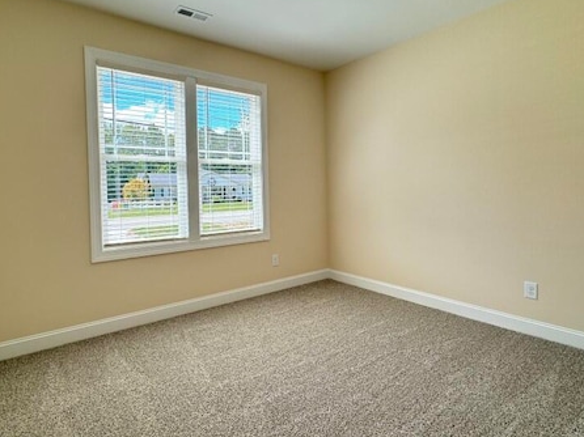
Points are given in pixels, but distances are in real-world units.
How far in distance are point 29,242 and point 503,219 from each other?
3685 mm

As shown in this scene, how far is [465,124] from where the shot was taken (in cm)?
308

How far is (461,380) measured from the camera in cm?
221

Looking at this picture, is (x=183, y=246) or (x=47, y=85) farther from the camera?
(x=183, y=246)

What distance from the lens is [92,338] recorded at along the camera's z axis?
2794mm

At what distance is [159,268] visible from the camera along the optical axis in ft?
10.3

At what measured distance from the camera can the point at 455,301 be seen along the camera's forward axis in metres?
3.30

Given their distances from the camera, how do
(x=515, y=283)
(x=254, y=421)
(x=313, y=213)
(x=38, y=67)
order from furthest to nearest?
1. (x=313, y=213)
2. (x=515, y=283)
3. (x=38, y=67)
4. (x=254, y=421)

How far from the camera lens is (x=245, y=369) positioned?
2.34 metres

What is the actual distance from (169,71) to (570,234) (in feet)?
11.4

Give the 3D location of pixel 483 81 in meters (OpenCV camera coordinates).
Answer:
(1.62, -1.17, 2.93)

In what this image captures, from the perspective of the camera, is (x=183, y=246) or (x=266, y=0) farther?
(x=183, y=246)

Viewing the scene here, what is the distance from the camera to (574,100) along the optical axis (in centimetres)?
249

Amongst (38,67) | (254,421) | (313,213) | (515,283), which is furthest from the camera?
(313,213)

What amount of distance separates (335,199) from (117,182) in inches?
98.8

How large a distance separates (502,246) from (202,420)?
259 centimetres

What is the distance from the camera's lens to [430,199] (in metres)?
3.42

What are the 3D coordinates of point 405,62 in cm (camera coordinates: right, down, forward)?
(114, -160, 345)

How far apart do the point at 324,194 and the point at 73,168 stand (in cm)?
278

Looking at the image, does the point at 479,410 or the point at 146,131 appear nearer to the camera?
the point at 479,410

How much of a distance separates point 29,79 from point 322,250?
3407 millimetres

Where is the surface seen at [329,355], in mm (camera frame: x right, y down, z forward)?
(257, 953, 2539)

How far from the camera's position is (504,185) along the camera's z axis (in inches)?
114
